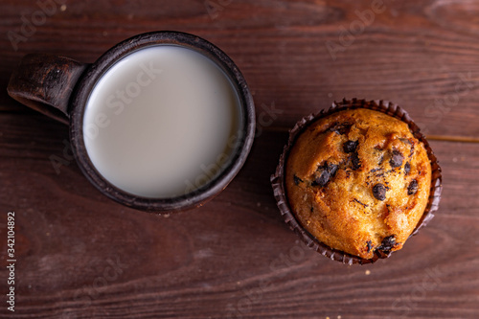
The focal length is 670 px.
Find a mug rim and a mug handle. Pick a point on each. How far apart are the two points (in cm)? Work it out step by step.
Mug rim: at (103, 69), depth ~ 28.0 cm
Mug handle: at (46, 83), depth ~ 27.1 cm
Offset across the image ~ 2.3 cm
Depth offset = 28.0 - 27.1 = 0.9 cm
Straight-line distance = sqrt(offset across the image**2 + depth offset**2) = sqrt(2.3**2 + 0.9**2) = 2.5 cm
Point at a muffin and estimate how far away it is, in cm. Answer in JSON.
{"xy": [358, 180], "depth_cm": 28.5}
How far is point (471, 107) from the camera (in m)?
0.339
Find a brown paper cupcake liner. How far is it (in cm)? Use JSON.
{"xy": [321, 114], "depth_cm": 30.9}
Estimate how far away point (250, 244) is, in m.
0.331
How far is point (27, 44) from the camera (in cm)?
33.4
